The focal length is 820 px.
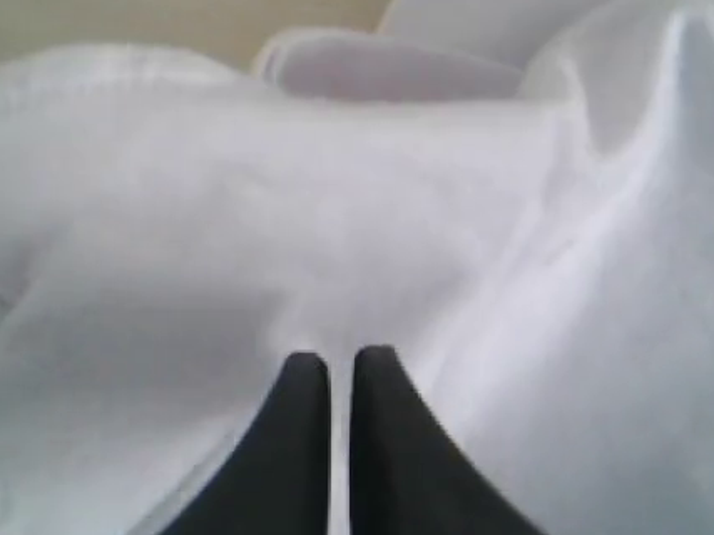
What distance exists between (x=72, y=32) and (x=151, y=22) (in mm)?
23

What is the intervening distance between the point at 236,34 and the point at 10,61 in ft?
0.22

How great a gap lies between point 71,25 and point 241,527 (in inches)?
6.85

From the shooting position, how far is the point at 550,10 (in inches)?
6.63

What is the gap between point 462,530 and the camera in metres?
0.08

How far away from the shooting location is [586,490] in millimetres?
150

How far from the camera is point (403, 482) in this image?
8.4 centimetres

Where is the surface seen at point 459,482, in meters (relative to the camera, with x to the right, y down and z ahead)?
(0.010, 0.021, 0.085)

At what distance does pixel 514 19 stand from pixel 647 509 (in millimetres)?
97

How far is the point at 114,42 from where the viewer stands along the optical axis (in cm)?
20.7

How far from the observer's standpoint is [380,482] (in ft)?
0.28

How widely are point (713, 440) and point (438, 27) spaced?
0.10m

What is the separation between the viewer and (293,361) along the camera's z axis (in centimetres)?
11.2

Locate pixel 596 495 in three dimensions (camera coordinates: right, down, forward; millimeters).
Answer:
(42, 39, 150)

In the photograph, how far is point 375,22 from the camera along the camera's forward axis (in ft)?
0.61

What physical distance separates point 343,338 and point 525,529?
0.07 meters

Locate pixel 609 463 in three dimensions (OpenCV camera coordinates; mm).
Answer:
(44, 34, 150)

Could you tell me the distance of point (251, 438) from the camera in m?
0.09
